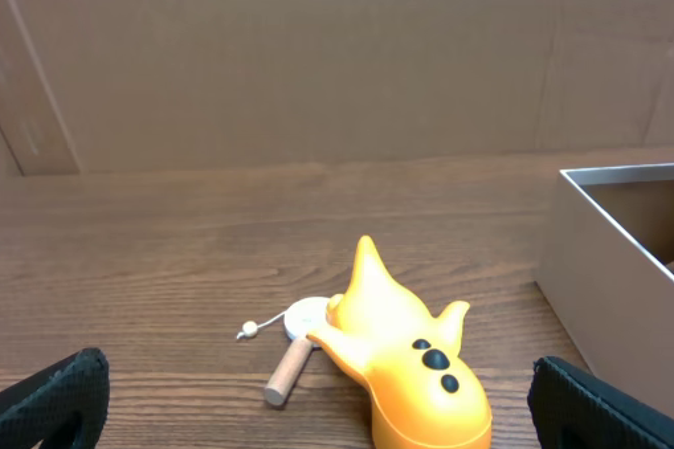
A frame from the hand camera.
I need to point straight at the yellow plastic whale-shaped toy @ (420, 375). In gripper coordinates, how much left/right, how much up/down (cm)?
You'd move 4.9 cm to the right and 9.1 cm down.
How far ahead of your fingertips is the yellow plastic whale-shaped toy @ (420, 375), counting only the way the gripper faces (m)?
Something like 0.086 m.
